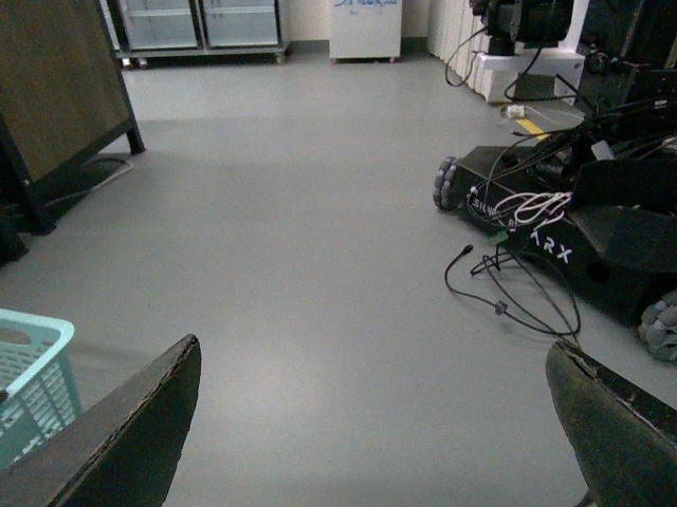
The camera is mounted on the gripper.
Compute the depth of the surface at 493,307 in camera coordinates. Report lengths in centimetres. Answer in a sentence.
In this image, the depth of the surface at 493,307 is roughly 87cm.

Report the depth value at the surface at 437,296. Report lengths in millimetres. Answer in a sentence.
The camera sees the surface at 437,296 at a depth of 909mm.

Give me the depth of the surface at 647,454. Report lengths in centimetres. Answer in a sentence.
Measured from the camera, the surface at 647,454 is 7cm away.

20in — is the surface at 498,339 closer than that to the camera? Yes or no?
No

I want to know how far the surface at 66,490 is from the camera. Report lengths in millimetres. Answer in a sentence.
Seen from the camera, the surface at 66,490 lies at a depth of 58mm.

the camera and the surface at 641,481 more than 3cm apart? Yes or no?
Yes

